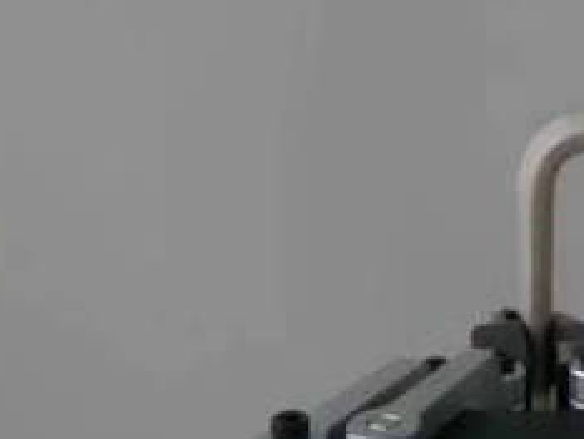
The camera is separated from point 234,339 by 58 centimetres.
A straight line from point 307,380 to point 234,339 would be 6 centimetres long.
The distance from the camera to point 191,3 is 54 centimetres.
